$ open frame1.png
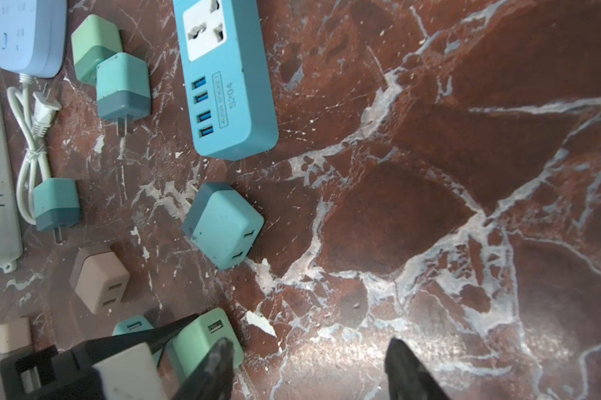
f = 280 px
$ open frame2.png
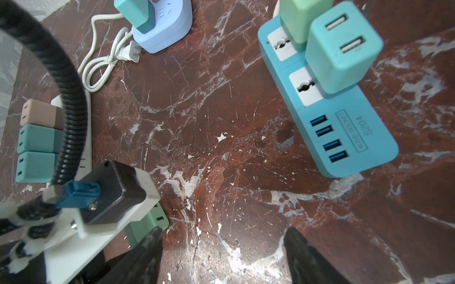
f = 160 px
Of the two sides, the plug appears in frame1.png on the left.
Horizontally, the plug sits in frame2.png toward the right.
